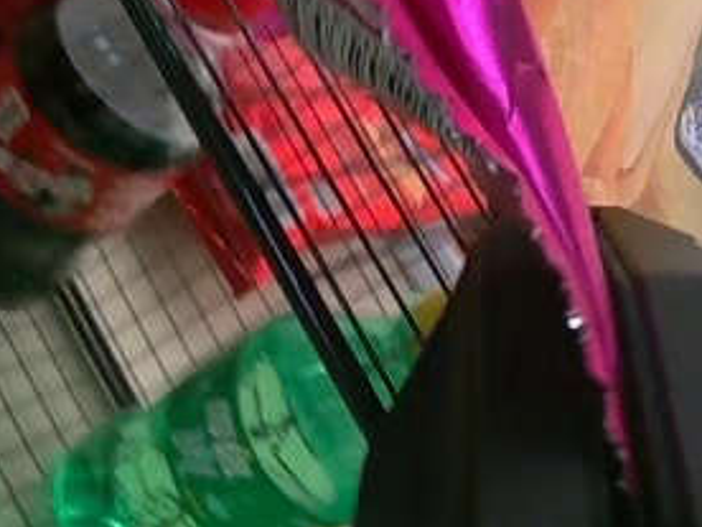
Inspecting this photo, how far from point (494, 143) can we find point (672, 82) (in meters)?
0.079

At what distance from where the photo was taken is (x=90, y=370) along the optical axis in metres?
0.388

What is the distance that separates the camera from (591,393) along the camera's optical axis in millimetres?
67

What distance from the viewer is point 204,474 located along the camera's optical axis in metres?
0.294

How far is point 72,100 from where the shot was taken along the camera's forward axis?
0.934 feet

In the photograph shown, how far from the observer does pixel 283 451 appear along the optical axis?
0.282 meters

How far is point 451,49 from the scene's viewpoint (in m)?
0.069

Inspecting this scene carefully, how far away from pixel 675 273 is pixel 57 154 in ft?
0.825

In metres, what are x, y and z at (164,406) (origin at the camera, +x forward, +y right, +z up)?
(0.313, -0.055, -0.042)

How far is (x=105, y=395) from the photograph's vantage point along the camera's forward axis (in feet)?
1.274

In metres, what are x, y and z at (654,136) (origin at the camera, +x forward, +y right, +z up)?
(0.131, 0.041, 0.017)

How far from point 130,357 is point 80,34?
0.154 metres

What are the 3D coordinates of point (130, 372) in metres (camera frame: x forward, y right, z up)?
(0.400, -0.083, -0.041)

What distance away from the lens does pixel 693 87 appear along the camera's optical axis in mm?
146

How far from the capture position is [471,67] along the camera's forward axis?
2.70 inches

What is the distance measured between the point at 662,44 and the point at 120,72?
192mm
